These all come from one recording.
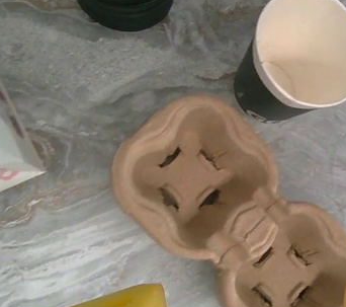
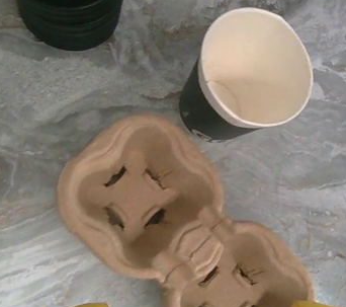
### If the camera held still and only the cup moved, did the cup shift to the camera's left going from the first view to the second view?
Yes.

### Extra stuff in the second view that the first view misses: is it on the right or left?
Right.

